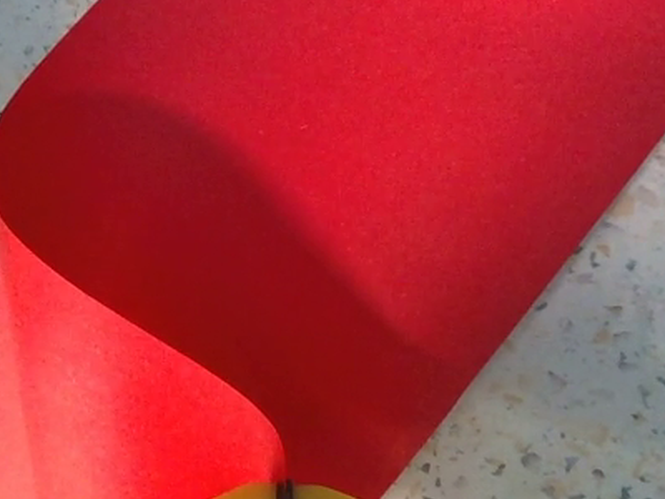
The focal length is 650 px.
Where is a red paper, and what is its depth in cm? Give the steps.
Pixel: (349, 103)
Opposite edges: (102, 0), (515, 321)
Size in pixels = sqrt((515 - 102)**2 + (321 - 0)**2) = 523 px
True size ~ 9.5 cm
Distance = focal length * true size / size in pixels = 650 * 9.5 / 523 = 11.8 cm
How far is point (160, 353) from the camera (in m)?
0.12
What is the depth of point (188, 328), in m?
0.12
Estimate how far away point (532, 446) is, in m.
0.10
